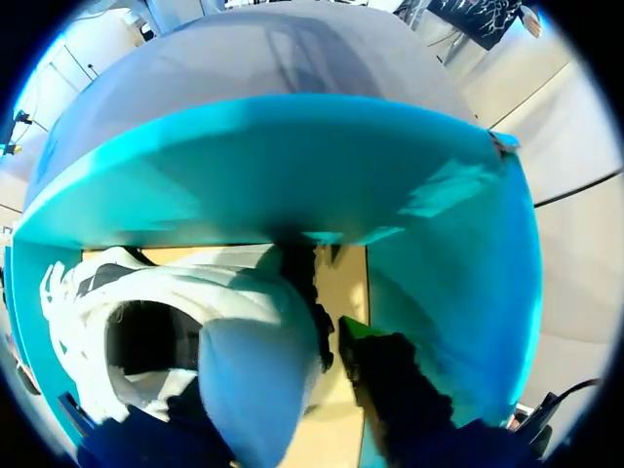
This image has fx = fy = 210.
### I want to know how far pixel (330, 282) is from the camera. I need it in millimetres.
158mm

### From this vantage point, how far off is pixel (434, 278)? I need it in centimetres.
7.2cm

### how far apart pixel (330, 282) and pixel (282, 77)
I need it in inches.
9.5in

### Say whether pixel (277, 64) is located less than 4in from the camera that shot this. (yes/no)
No

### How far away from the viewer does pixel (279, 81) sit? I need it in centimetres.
19.3cm

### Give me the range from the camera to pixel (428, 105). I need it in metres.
0.201m

